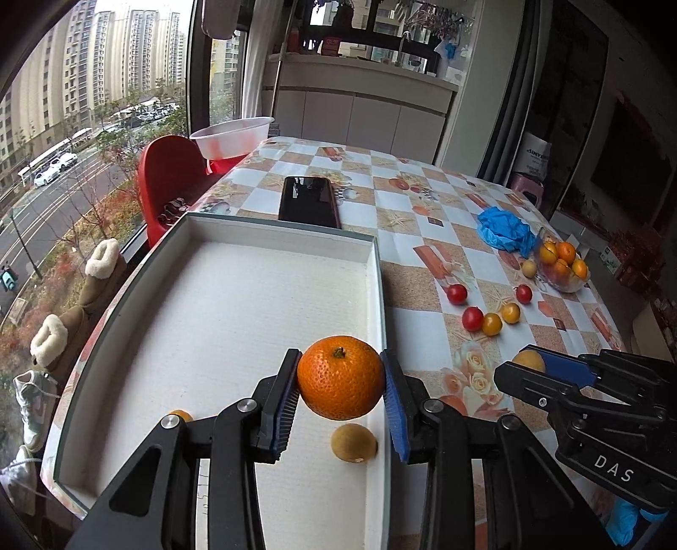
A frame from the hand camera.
what is distance of point <392, 85> to the camera
No need to be exact.
Answer:
1159 mm
distance point <383, 381> and point <164, 282>
No need to be exact.
Answer:
229 mm
Report the point-to-point distance between point <119, 322> and point <392, 85>. No need to be exact.
Answer:
1645 mm
Give an estimate of the distance between point <507, 237> and point <208, 390>. No need to be exact.
Answer:
442 mm
